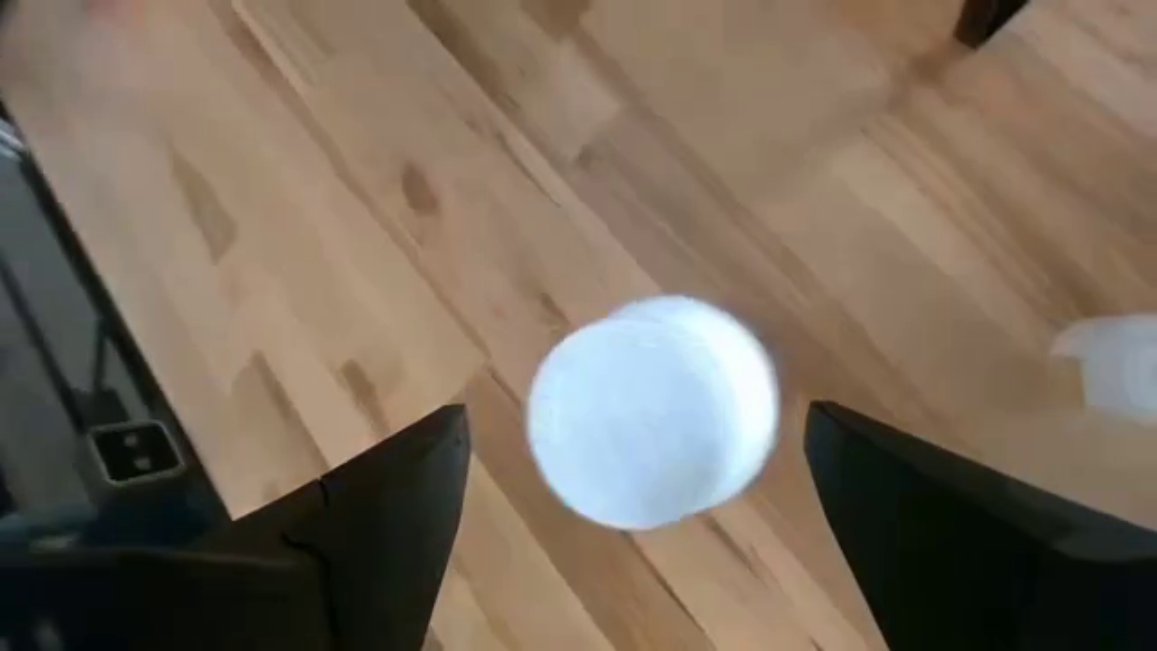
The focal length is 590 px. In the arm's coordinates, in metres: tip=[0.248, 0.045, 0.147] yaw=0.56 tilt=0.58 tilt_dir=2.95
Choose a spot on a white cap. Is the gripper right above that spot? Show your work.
White cap: pixel (653, 405)
Going straight down, the gripper lands at: (683, 412)
Gap right in the image ≈ -0.008 m
Gap up in the image ≈ 0.001 m
Image right, in the arm's axes = (cos(yaw), sin(yaw)) = (cos(0.56), sin(0.56)) = (0.847, 0.531)
Image up, in the arm's axes = (-sin(yaw), cos(yaw)) = (-0.531, 0.847)
Move = gap right × image right + gap up × image up = -0.008 × (0.847, 0.531) + 0.001 × (-0.531, 0.847) = (-0.007, -0.003) m
New position = tip + move = (0.248, 0.045) + (-0.007, -0.003) = (0.241, 0.042) m
Length of the move = √((-0.007)² + (-0.003)²) = 0.008 m
Lined up (within 0.02 m)? 0.008 < 0.02, so yes
